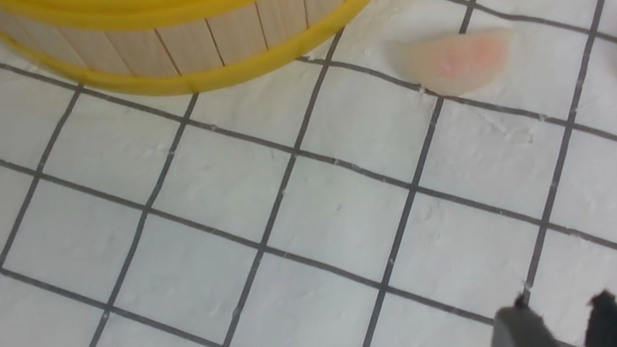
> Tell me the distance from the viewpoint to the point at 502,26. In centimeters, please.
29.1
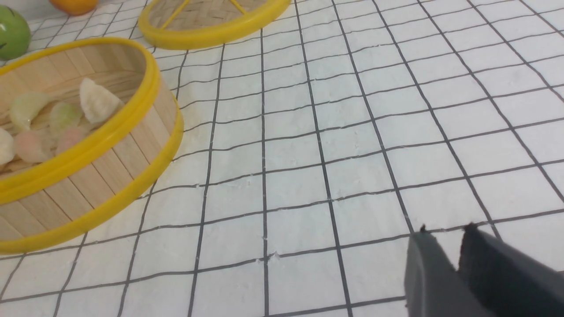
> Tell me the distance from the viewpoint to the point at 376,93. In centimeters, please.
37.1
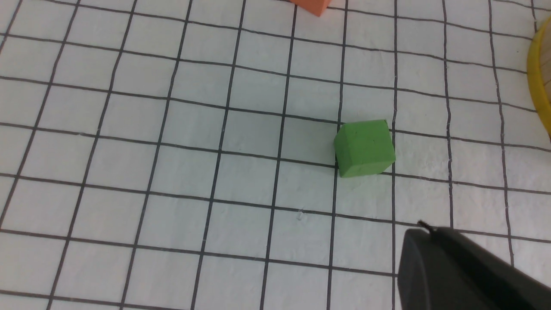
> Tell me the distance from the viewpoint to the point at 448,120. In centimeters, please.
34.6
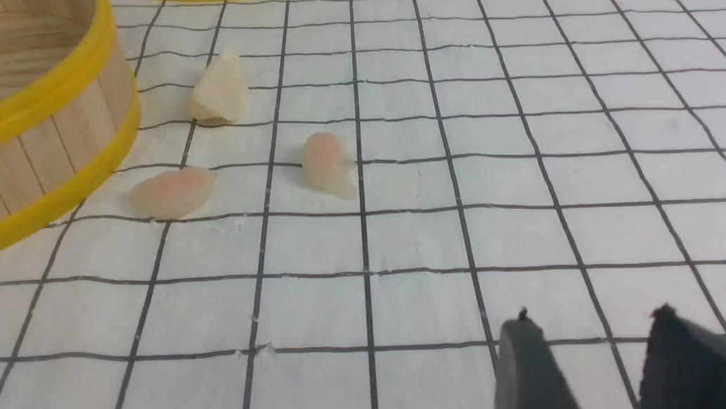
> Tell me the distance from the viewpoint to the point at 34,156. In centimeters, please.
29.5
